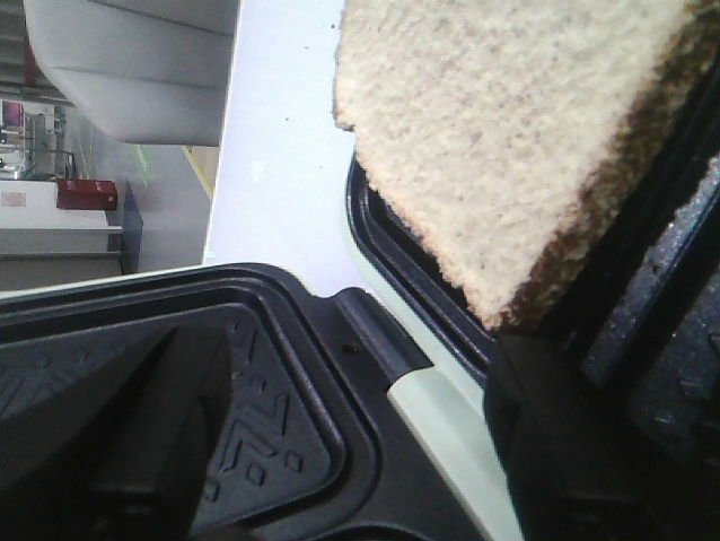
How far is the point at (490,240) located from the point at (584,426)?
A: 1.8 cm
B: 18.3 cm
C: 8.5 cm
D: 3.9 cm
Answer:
C
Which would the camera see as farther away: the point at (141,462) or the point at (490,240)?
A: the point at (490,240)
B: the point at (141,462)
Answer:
A
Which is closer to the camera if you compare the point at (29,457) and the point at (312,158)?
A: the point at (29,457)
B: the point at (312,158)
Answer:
A
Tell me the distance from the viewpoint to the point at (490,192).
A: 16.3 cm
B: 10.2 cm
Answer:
A
